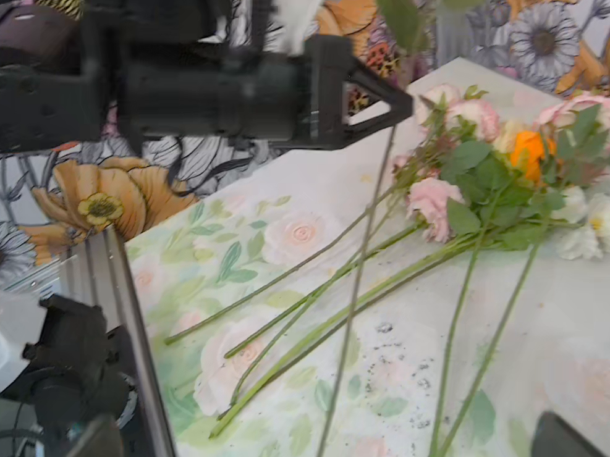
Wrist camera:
Query: Estimate depth: the spot at pixel (168,384).
A. 31.1 cm B. 49.4 cm C. 19.6 cm
Result: B. 49.4 cm
Query: depth of the spot at pixel (70,390)
A. 56.8 cm B. 37.8 cm
Result: B. 37.8 cm
Query: How far back is the spot at pixel (173,288) relative to the spot at pixel (486,221), as seen by the camera?
A. 9.9 cm B. 6.3 cm
Result: A. 9.9 cm
Query: What's the distance from my viewpoint to the spot at pixel (219,403)?
A. 29.8 cm B. 46.4 cm
Result: B. 46.4 cm
Query: Between the spot at pixel (109,452) and the spot at pixel (168,353), what's closest to the camera?
A. the spot at pixel (168,353) B. the spot at pixel (109,452)
Result: B. the spot at pixel (109,452)
